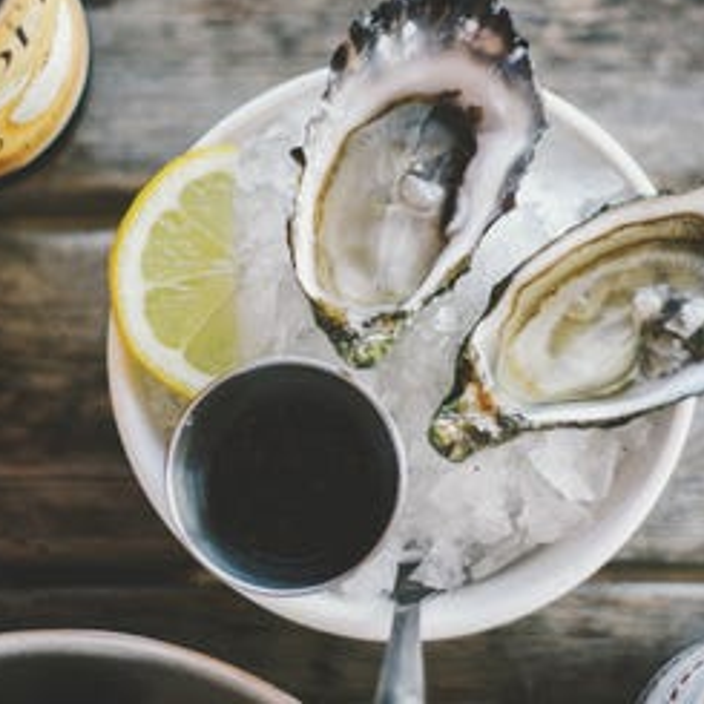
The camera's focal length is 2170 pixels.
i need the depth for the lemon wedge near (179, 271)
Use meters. roughly 0.550 meters
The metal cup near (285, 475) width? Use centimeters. roughly 5.8 centimeters
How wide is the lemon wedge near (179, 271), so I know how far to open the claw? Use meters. roughly 0.031 meters
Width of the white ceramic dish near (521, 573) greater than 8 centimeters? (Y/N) Y
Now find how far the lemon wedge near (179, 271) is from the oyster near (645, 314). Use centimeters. roughly 11.7 centimeters
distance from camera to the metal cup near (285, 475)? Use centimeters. roughly 53.7 centimeters
